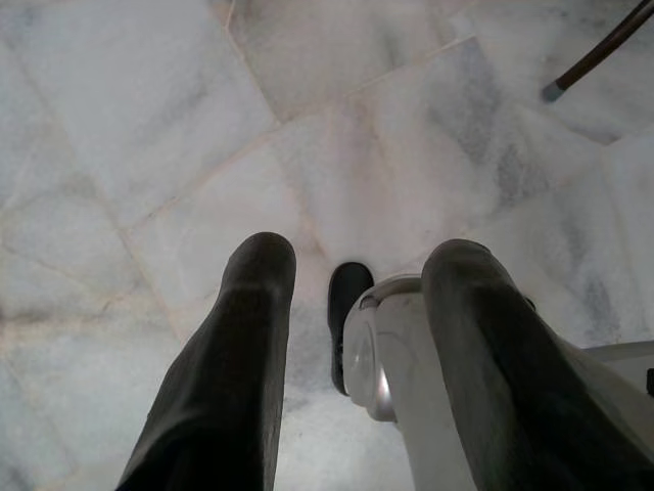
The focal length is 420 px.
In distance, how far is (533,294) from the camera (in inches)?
25.44

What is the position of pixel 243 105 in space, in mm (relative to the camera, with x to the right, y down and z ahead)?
(-127, -213, 631)

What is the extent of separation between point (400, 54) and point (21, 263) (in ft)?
2.148

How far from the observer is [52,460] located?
627mm

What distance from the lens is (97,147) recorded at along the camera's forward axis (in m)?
0.627

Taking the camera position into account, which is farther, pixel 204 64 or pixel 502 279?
pixel 204 64

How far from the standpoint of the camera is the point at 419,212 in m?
0.639

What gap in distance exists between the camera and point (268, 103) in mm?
632

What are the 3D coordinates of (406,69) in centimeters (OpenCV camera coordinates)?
(12.2, -27.3, 64.1)

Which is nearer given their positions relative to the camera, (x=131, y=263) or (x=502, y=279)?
(x=502, y=279)

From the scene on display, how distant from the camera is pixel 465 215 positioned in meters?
0.641

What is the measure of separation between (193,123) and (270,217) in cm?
18.4

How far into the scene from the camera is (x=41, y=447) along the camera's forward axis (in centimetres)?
62.6

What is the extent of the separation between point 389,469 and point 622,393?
0.621 meters

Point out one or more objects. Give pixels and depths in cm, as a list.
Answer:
- pale marble floor (154, 134): 62.8 cm
- board stand (598, 56): 55.7 cm

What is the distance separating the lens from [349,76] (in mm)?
637

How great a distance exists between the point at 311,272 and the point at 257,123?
241 millimetres
